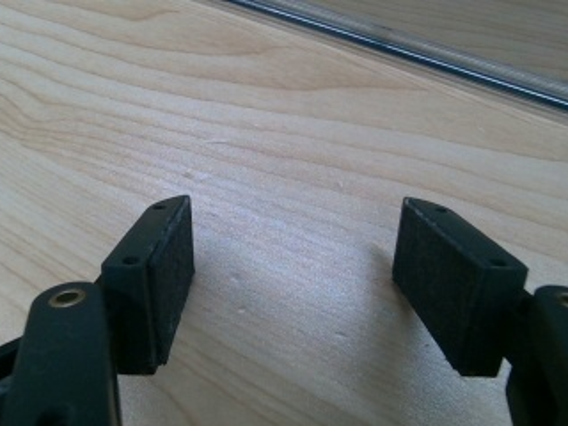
Q: Under 200 mm from the camera, the spot at pixel (421, 338)? Reply YES or NO.
A: YES.
Q: Give an estimate of the distance between the spot at pixel (421, 338) and the spot at pixel (187, 380).
A: ~59 mm.
Q: Give me the range from the camera to the spot at pixel (187, 380).
A: ~91 mm.
Q: Depth-wise, the spot at pixel (405, 135) or the spot at pixel (137, 276): which comes first?
A: The spot at pixel (137, 276).
Q: camera to the spot at pixel (276, 59) distance pls
A: ~147 mm.
